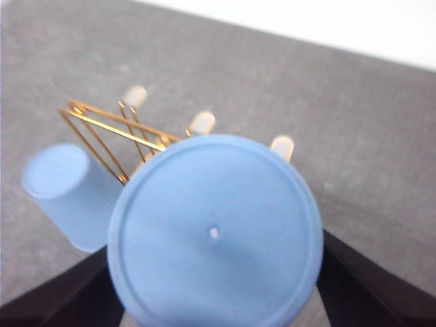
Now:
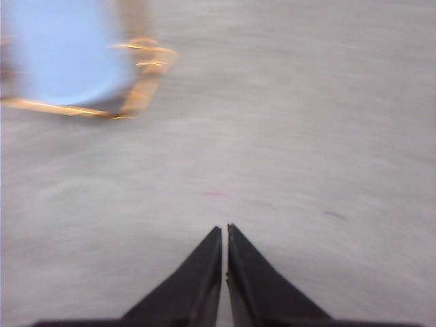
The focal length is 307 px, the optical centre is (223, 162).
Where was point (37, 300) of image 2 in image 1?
out of view
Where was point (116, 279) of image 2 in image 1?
out of view
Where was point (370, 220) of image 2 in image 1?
out of view
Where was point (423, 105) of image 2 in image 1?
out of view
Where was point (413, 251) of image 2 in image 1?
out of view
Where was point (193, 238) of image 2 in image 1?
out of view
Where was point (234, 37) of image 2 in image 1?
[393, 204]
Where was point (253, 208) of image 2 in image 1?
out of view
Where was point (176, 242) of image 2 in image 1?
out of view
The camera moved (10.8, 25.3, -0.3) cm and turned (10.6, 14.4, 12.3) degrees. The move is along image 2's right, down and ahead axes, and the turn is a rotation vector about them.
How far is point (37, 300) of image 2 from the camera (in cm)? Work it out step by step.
In image 1: out of view, so can't triangulate
Estimated depth ~ 18.7 cm
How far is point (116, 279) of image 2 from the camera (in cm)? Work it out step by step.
In image 1: out of view, so can't triangulate
Estimated depth ~ 19.6 cm
